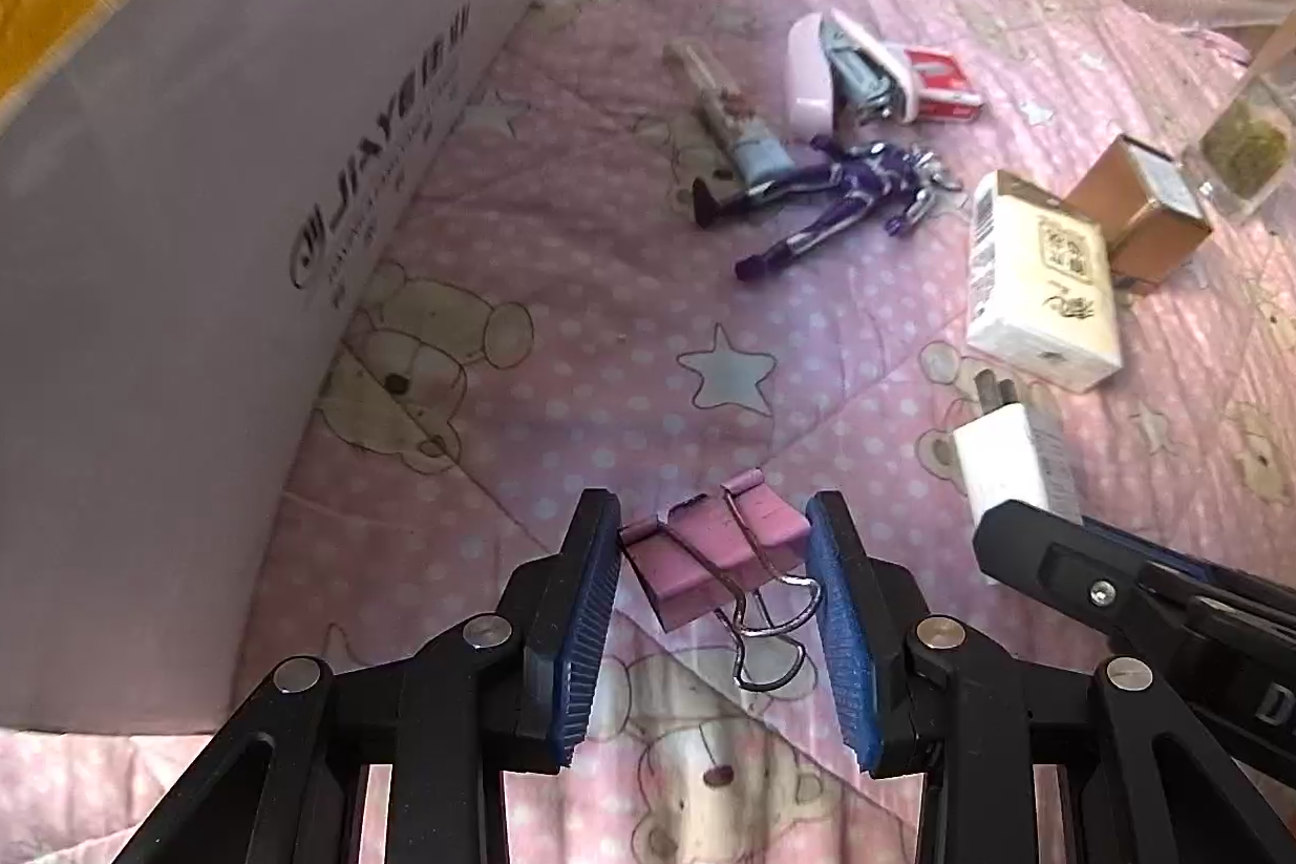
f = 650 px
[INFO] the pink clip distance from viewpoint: 0.11 m
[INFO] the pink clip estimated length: 0.03 m
